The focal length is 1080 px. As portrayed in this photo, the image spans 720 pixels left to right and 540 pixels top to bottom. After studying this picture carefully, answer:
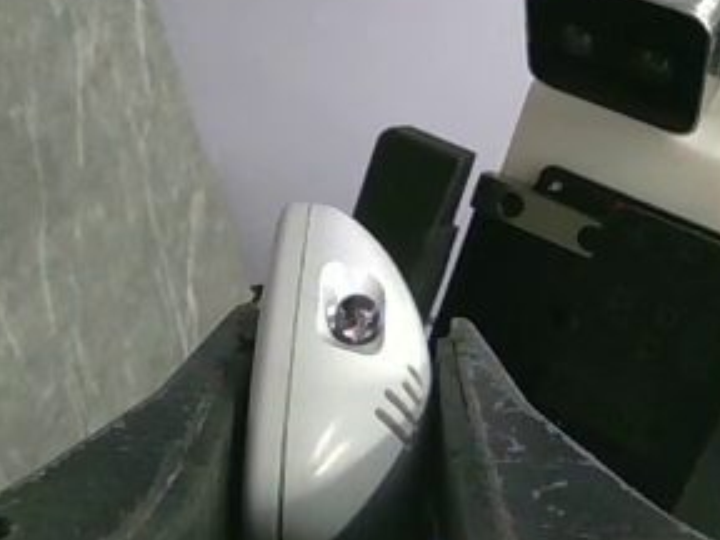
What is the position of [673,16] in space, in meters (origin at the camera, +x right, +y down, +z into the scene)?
(0.060, -0.048, 0.200)

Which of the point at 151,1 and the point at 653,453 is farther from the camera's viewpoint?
the point at 151,1

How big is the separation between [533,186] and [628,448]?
0.061 metres

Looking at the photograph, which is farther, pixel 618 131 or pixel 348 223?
pixel 618 131

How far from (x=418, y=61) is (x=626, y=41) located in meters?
0.533

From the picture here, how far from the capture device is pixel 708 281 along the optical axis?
0.222 meters

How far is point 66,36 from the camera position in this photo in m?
0.570

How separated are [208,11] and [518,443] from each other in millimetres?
684

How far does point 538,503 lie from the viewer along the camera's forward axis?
0.086 m

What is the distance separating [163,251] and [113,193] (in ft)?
0.194

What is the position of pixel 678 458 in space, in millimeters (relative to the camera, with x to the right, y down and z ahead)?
(64, 38, 215)

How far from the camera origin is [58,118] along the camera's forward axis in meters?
0.540

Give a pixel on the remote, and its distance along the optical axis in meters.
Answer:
(336, 403), 0.109 meters

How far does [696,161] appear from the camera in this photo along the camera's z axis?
0.749ft

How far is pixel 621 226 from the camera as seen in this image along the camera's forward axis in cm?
23.2

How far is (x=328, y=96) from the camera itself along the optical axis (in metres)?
0.753

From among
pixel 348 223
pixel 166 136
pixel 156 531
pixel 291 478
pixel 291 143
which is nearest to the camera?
pixel 156 531

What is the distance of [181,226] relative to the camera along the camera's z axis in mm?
664
